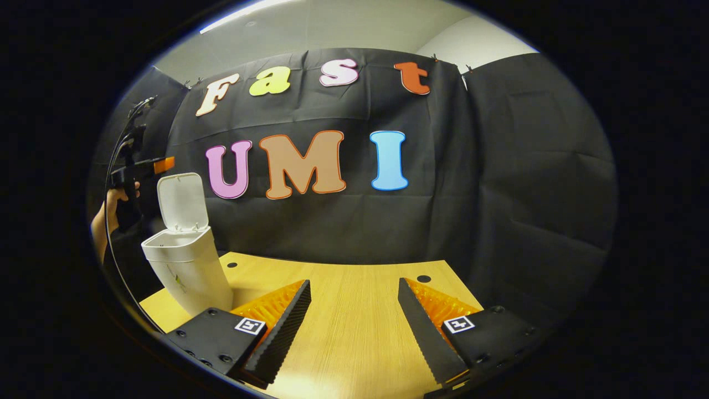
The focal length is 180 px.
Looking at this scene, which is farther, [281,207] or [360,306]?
[281,207]

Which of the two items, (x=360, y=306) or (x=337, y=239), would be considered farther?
(x=337, y=239)

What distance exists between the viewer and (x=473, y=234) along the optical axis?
772mm

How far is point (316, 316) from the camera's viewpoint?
43.8cm

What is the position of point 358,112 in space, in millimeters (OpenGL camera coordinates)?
(36, 508, -670)

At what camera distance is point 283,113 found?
0.68 m

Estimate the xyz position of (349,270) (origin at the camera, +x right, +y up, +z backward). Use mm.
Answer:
(0, -249, -719)

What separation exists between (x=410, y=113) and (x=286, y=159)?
1.983 feet

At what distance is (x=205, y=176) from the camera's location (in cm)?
74.2

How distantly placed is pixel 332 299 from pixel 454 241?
0.64m

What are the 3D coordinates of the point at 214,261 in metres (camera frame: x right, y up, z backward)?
(-0.387, -0.144, -0.401)

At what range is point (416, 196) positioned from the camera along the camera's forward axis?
0.75 metres

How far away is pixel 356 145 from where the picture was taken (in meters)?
0.71

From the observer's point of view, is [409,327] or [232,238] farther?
[232,238]

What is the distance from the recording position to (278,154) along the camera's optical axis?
72.6cm

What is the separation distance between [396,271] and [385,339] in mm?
374

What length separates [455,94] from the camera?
24.39 inches

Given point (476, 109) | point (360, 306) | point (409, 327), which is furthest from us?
point (476, 109)

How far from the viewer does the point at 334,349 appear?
0.31 metres

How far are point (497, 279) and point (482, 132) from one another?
822 mm

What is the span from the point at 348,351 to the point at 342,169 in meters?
0.72

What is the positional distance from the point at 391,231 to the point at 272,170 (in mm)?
617

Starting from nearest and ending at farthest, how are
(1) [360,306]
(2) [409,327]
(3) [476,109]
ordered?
(2) [409,327], (1) [360,306], (3) [476,109]
